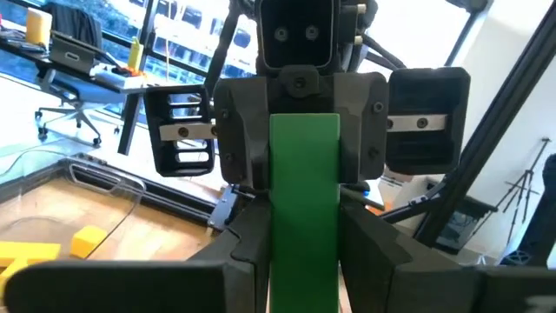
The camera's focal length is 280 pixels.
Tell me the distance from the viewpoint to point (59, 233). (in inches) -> 16.8
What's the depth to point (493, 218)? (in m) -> 3.213
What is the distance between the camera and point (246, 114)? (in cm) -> 14.8
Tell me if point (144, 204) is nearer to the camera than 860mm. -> Yes.
